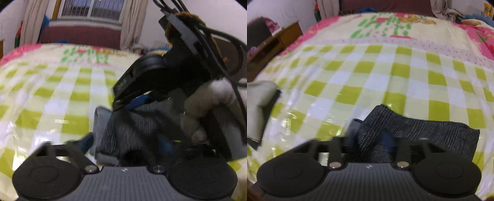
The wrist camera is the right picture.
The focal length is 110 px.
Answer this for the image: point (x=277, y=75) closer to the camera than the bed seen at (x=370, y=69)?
nope
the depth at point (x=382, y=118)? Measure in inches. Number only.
6.3
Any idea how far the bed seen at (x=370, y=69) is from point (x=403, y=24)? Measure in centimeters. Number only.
48.9
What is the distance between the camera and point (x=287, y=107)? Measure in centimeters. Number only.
27.3
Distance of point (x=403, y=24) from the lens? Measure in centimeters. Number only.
55.2
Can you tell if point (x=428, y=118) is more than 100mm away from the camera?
yep
